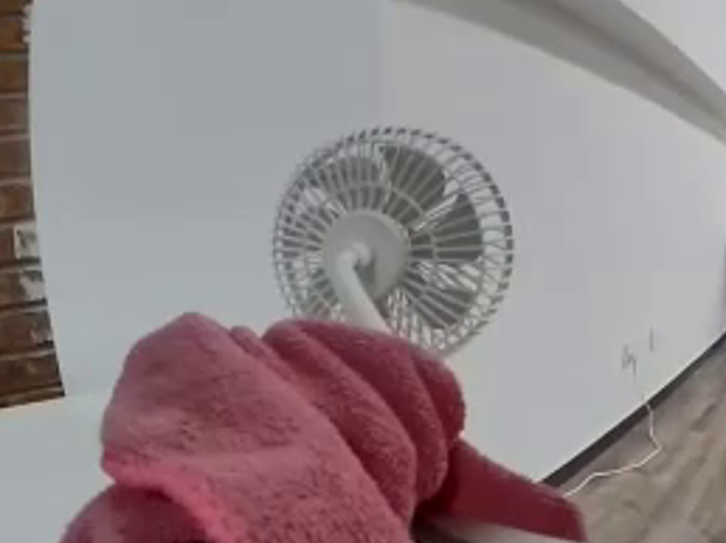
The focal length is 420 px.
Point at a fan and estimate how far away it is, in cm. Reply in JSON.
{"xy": [389, 223], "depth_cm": 21.9}
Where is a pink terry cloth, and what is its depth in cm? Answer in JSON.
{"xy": [296, 448], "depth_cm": 8.5}
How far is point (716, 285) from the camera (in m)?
1.91
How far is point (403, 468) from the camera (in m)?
0.10
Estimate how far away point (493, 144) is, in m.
0.88
